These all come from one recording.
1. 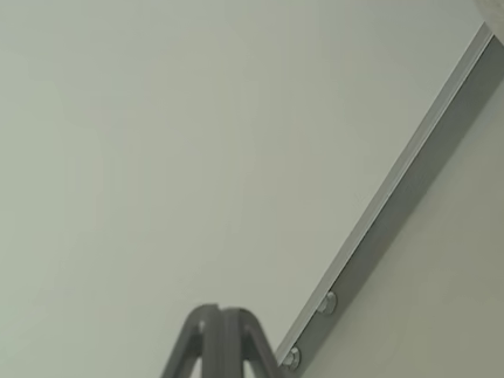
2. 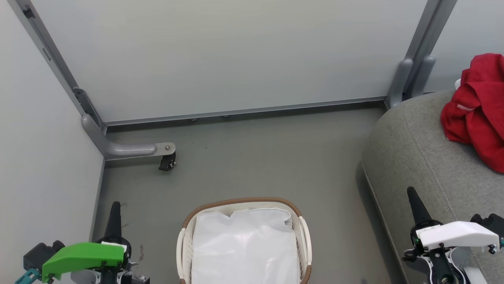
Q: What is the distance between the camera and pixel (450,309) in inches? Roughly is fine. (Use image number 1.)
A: ~27 inches
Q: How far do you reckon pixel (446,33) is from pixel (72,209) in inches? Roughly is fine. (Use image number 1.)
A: ~18 inches
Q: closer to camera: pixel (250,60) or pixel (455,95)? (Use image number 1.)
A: pixel (250,60)
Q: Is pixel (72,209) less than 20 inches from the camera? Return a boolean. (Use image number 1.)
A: false
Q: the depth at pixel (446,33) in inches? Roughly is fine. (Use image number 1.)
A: ~27 inches
